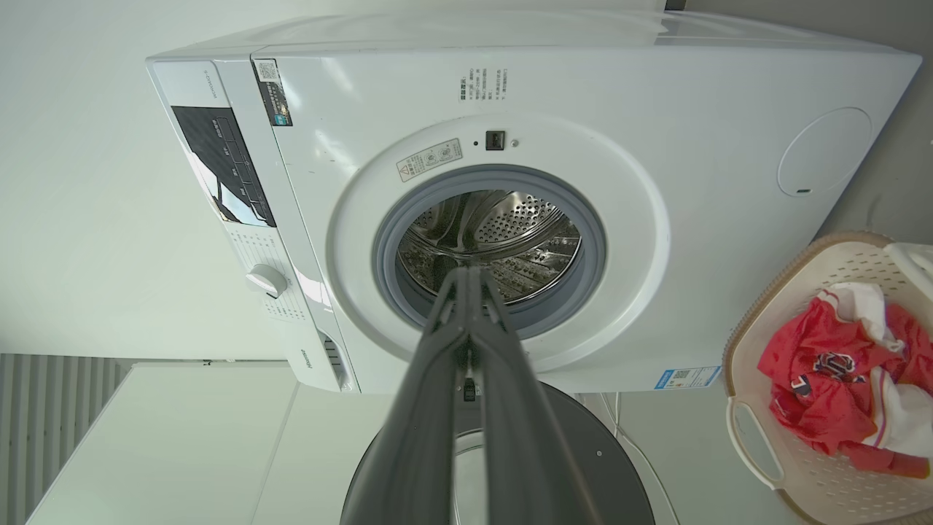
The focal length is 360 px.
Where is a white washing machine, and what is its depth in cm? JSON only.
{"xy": [610, 154], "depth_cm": 42.6}
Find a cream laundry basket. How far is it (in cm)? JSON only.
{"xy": [837, 494], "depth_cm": 39.0}
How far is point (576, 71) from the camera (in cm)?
35.4
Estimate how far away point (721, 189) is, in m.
0.440
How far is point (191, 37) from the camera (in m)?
0.840
